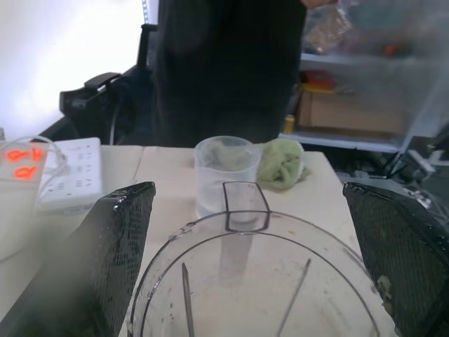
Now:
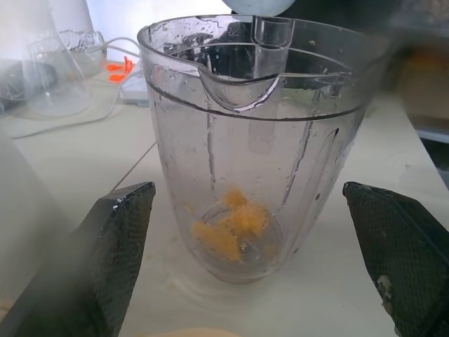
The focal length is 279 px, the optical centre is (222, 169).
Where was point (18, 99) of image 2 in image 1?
out of view
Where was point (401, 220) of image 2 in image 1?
on the gripper
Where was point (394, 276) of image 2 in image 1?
on the gripper
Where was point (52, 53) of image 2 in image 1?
out of view
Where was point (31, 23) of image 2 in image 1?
out of view
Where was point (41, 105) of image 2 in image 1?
out of view
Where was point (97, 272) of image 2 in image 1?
on the gripper
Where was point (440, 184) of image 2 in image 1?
hidden
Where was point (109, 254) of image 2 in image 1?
on the gripper
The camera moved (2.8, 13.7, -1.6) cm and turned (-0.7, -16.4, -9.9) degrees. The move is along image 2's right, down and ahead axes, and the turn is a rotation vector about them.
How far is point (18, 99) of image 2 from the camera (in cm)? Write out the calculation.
Same point in image 1: out of view, so can't triangulate
Estimated depth: about 43.8 cm
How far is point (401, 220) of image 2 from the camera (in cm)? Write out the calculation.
Same point in image 1: it moves with the camera, so can't triangulate
Estimated depth: about 6.8 cm
